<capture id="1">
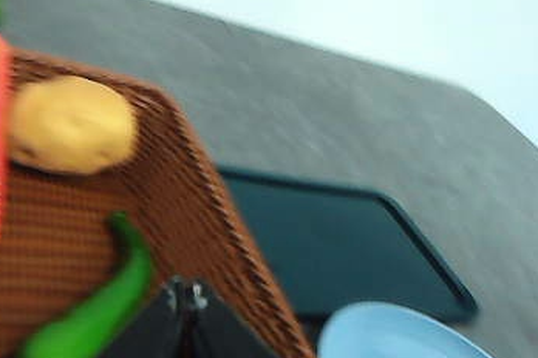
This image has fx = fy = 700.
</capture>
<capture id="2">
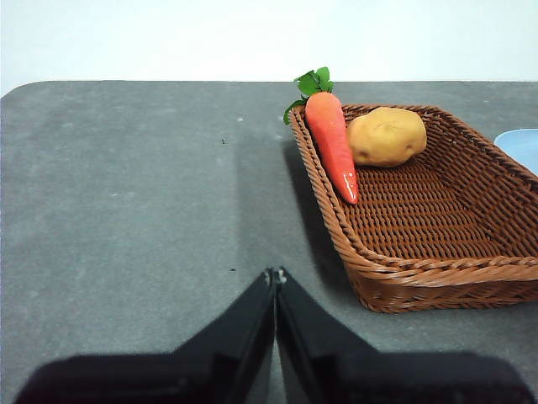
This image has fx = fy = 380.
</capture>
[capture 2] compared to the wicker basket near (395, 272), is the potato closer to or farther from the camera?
farther
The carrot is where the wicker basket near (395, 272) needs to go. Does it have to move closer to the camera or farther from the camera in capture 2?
farther
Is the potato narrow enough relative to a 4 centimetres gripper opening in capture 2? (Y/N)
N
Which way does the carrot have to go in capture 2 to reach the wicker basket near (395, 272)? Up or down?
down
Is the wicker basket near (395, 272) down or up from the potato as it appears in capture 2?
down
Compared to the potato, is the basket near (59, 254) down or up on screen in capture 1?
down
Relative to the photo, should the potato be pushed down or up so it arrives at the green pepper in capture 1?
down
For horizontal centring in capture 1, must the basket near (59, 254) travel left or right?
right
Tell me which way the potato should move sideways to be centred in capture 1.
right
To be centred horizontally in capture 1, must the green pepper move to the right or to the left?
right
